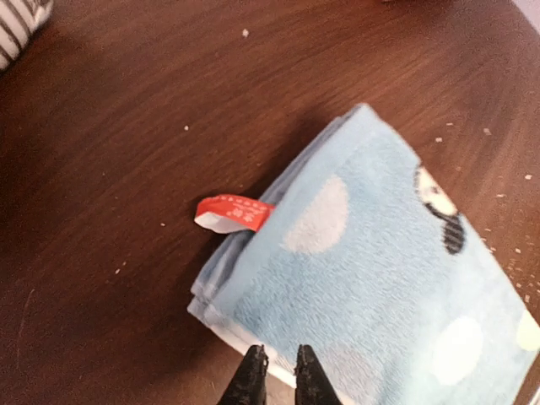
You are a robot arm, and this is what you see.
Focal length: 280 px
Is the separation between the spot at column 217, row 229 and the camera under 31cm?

Yes

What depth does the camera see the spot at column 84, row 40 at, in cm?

14.1cm

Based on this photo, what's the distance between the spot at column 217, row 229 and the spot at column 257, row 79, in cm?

9.2cm

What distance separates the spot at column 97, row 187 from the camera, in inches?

5.1in

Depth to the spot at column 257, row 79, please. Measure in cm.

15.7cm

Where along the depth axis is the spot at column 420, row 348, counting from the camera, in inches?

5.2in

